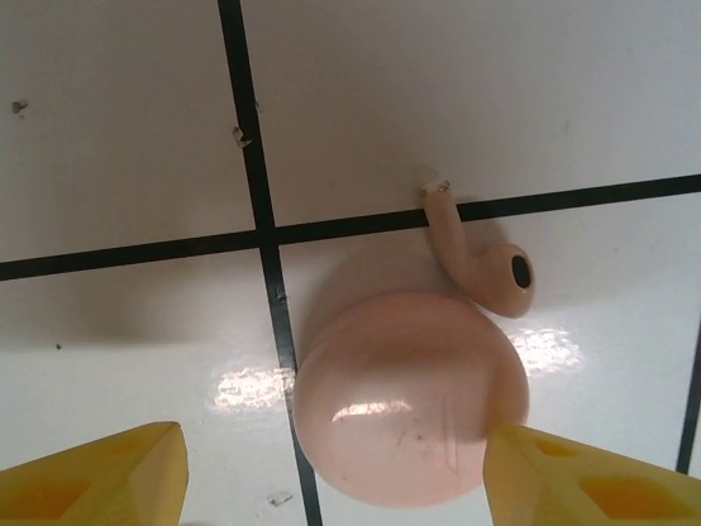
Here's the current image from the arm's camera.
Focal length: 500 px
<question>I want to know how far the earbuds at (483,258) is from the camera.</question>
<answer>10.6 centimetres.</answer>
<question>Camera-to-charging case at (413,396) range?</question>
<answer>10.1 centimetres.</answer>
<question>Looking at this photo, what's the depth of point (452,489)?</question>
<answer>11.0 centimetres.</answer>
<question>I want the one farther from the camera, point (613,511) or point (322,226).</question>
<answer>Point (322,226).</answer>
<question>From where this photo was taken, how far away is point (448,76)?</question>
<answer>9.6 centimetres.</answer>
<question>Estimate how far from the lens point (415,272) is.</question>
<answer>10.9 centimetres.</answer>
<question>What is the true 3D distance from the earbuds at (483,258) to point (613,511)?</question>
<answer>5.1 centimetres.</answer>
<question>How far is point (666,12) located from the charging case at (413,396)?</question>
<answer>8.8 centimetres.</answer>
